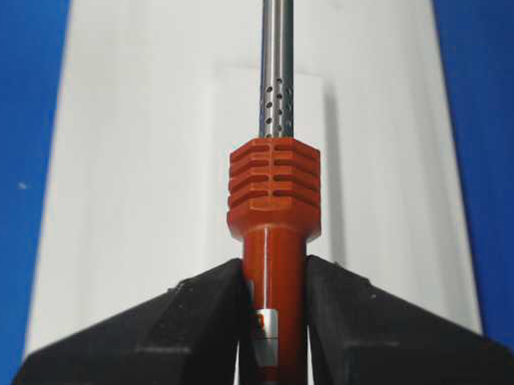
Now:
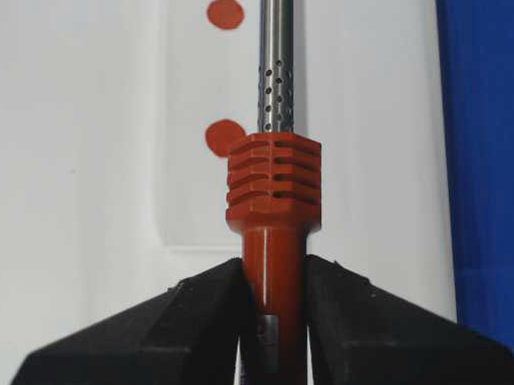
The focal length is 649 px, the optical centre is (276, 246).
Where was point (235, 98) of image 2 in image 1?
hidden
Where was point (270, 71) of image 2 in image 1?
moved
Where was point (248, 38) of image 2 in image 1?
hidden
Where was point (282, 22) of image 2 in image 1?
moved
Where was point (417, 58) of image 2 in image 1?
[462, 284]
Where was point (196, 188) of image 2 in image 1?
out of view
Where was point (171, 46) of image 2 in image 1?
hidden
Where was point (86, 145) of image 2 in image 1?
hidden
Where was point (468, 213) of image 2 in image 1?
out of view
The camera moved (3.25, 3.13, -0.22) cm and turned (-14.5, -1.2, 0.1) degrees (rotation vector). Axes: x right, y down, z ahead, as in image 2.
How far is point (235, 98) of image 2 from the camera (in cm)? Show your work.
In image 1: hidden, so can't triangulate
Estimated depth: about 30.9 cm
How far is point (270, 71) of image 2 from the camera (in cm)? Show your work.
In image 1: it moved, so can't triangulate
Estimated depth: about 16.1 cm
